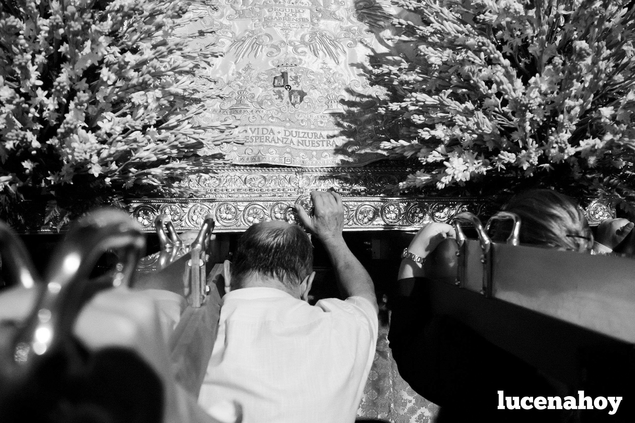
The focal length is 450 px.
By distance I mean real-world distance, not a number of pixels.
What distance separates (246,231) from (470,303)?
607mm

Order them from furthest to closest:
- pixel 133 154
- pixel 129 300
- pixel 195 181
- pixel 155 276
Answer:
1. pixel 195 181
2. pixel 133 154
3. pixel 155 276
4. pixel 129 300

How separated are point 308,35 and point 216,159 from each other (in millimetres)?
546

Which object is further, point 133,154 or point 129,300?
point 133,154

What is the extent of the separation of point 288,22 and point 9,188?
0.99 meters

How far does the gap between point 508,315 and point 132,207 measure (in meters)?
1.07

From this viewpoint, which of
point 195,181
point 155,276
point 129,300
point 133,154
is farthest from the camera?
point 195,181

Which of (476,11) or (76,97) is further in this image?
(476,11)

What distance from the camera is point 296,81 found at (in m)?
1.52

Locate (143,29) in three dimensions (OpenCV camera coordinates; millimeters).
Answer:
(-464, -487, 1212)

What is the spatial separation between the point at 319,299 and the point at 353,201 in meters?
0.44

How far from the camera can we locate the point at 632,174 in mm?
1467

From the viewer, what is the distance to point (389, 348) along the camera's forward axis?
158 centimetres

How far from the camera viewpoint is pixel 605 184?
1470mm

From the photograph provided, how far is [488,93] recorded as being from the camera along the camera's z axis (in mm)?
1302

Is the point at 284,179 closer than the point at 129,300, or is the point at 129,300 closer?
the point at 129,300

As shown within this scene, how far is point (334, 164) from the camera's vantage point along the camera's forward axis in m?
1.48

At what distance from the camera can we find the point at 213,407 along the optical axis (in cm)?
87

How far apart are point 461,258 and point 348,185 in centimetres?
43

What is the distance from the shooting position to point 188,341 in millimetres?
755

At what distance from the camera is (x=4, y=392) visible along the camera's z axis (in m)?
0.33

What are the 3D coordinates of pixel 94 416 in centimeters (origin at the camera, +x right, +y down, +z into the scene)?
(-17, 16, 35)

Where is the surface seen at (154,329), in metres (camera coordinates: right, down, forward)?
(-0.14, 0.10, 0.39)
